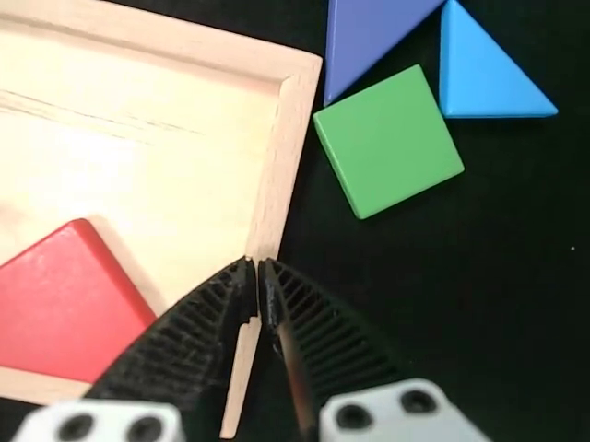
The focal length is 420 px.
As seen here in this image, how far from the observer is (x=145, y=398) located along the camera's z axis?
0.258 ft

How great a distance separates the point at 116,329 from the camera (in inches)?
5.20

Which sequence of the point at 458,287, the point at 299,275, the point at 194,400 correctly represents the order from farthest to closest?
1. the point at 458,287
2. the point at 299,275
3. the point at 194,400

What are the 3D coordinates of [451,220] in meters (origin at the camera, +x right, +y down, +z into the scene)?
(0.053, 0.002, 0.139)

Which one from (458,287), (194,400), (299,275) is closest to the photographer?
(194,400)

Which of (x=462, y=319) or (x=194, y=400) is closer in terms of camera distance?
(x=194, y=400)

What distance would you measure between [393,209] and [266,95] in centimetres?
5.5

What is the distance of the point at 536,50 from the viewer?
0.134 metres

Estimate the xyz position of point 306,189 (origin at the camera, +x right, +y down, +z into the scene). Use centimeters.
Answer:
(0.6, -0.8, 13.8)

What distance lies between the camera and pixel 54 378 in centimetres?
13.3

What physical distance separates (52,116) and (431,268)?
0.435 feet

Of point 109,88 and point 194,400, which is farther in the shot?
point 109,88

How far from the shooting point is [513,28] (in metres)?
0.133

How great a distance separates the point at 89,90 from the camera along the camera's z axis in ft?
0.435

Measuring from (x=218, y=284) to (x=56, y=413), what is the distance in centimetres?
5.0

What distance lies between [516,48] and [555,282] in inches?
3.07

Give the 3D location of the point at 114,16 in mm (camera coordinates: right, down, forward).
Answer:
(-52, -60, 126)

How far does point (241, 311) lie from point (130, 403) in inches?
1.72

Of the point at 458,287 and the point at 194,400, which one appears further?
the point at 458,287

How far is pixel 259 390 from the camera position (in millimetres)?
146

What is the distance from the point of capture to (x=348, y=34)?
13.1 centimetres

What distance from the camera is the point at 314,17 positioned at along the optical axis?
132mm

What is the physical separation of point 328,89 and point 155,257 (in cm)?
7.8
